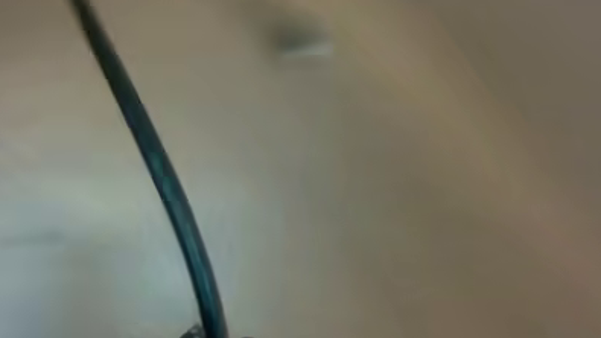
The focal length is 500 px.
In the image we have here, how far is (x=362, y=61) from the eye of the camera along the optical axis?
0.33 m

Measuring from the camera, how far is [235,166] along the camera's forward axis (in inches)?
11.04

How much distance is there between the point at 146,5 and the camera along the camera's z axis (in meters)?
0.28

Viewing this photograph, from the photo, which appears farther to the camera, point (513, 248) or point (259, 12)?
point (513, 248)

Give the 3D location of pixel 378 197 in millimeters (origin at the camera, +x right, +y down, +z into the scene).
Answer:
(46, 17, 313)

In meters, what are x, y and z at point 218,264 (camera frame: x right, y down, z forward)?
(-0.045, 0.052, 0.266)

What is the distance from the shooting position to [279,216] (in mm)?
285

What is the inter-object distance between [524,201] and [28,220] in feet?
1.02

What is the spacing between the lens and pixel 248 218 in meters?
0.28

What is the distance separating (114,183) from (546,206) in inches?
11.34

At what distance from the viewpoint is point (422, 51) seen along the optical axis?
346 millimetres

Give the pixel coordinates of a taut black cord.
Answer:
(152, 168)

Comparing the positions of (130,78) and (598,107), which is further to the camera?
(598,107)

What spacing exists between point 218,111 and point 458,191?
165 millimetres

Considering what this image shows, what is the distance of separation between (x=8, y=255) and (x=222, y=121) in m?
0.13

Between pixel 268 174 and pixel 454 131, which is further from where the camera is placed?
pixel 454 131

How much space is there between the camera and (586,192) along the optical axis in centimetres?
37.8

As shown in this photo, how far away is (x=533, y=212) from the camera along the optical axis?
1.170 feet
